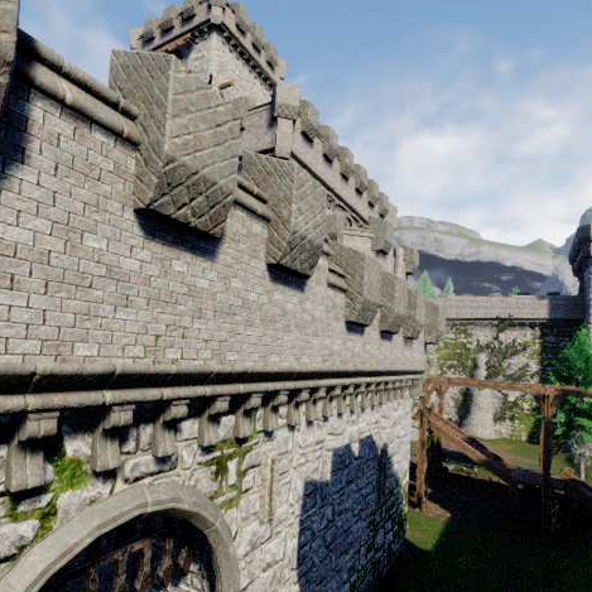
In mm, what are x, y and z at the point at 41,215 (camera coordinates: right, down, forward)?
(-2529, -790, 3859)

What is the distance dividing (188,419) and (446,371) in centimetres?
4955

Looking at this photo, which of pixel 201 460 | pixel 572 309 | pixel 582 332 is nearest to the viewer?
pixel 201 460

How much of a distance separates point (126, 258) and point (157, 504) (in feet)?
11.3

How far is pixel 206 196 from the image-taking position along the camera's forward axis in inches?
213

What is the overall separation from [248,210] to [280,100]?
18917 millimetres

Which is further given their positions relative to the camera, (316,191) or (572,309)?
(572,309)

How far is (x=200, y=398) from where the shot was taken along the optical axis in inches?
234

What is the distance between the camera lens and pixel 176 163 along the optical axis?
486 cm

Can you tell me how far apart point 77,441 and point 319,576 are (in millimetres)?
9070

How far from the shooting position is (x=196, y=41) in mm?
36779

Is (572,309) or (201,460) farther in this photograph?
(572,309)

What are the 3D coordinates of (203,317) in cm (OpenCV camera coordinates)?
(-140, 34, 592)

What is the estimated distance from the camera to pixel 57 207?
13.2 ft

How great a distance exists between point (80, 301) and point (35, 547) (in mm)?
2773

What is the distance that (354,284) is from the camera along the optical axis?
1087cm

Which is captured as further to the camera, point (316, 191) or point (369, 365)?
point (369, 365)

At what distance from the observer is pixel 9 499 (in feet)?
12.5

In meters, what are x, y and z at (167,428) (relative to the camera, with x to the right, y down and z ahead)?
(-1.92, 1.97, 5.66)

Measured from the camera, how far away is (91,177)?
4381mm

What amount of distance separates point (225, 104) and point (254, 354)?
3.88 meters

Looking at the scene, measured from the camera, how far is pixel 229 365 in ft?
20.9

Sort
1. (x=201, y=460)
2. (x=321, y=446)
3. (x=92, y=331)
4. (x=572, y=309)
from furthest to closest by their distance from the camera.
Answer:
1. (x=572, y=309)
2. (x=321, y=446)
3. (x=201, y=460)
4. (x=92, y=331)
